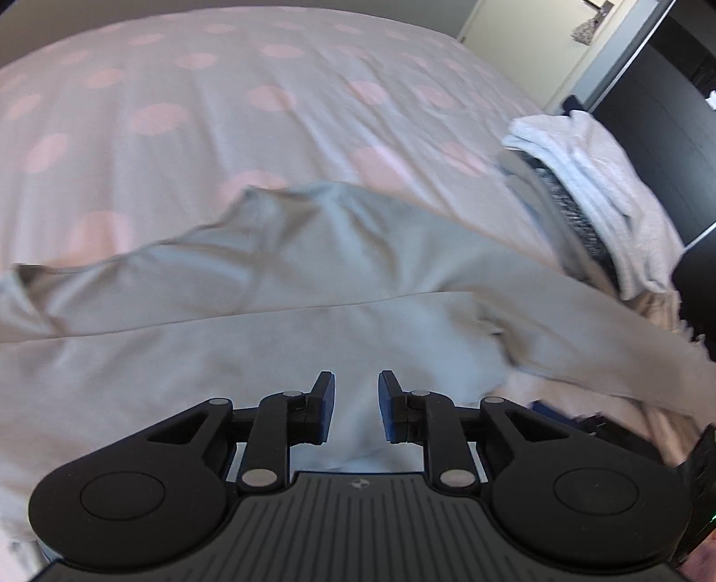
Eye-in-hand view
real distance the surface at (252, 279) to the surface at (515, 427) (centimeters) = 21.5
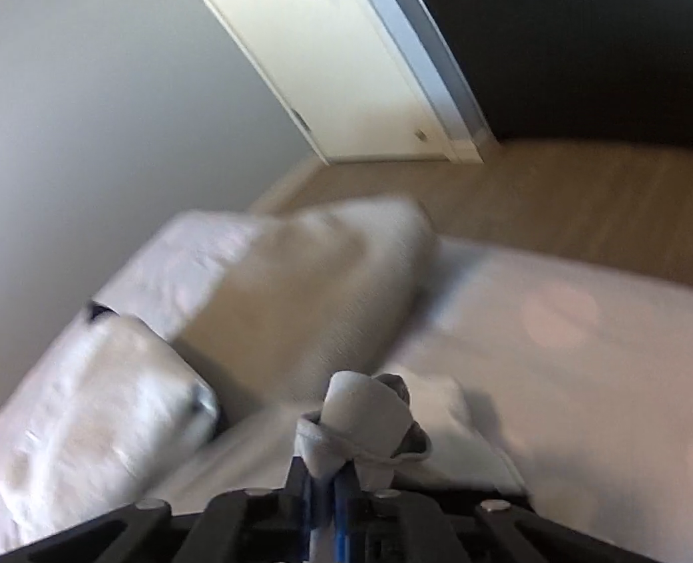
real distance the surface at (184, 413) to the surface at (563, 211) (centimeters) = 115.6
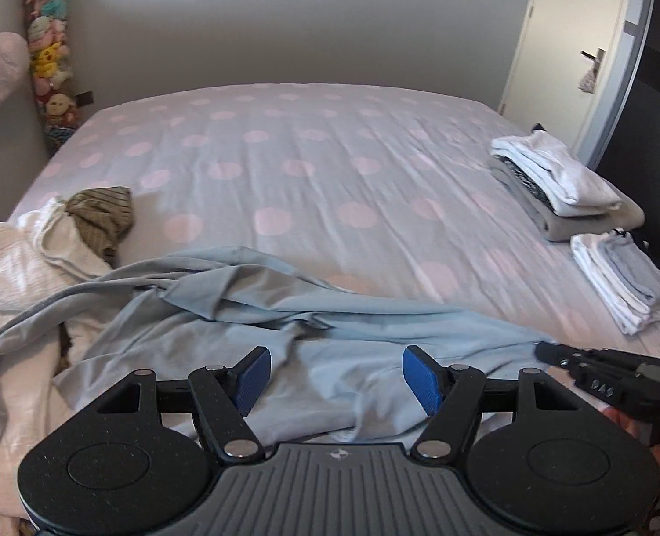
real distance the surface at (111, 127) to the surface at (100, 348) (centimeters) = 82.4
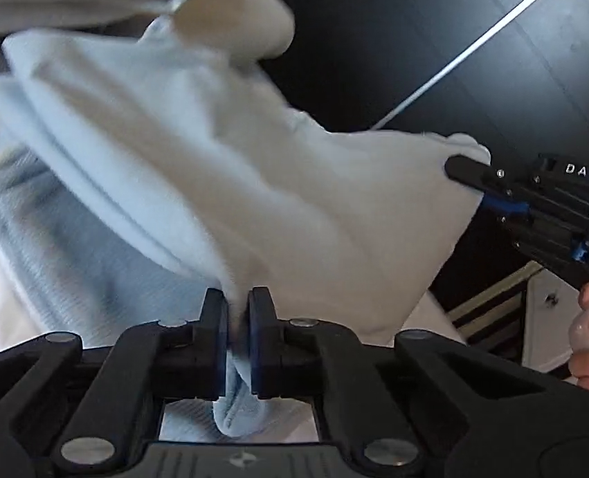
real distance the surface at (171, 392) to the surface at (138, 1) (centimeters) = 31.4
